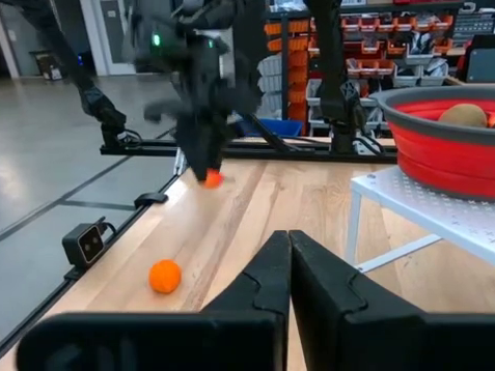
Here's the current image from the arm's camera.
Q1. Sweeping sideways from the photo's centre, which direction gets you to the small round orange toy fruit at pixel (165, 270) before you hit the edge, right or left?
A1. left

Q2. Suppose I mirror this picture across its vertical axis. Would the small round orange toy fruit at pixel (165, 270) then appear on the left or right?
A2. right

